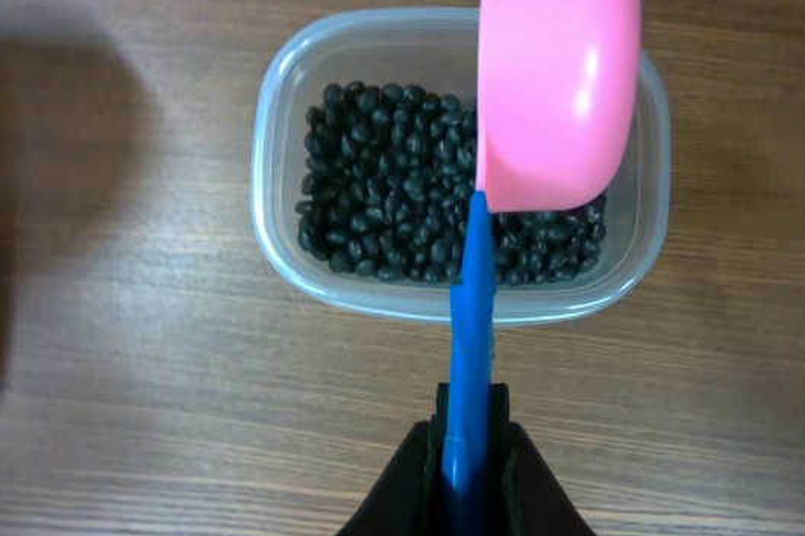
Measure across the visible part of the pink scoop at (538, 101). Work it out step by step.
True span ≈ 3.9 cm
Edges: (477, 101), (632, 103)
Apparent span = √((632 − 477)² + (103 − 101)²) = 155 px
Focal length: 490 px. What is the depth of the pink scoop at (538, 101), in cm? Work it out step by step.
Depth = focal length × true span ÷ apparent span = 490 × 3.9 ÷ 155 = 12.3 cm
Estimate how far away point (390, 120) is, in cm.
22.6
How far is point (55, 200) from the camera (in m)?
0.264
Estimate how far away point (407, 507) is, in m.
0.062
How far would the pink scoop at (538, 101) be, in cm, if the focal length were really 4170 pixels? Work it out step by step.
Depth = focal length × true span ÷ apparent span = 4170 × 3.9 ÷ 155 = 104.9 cm
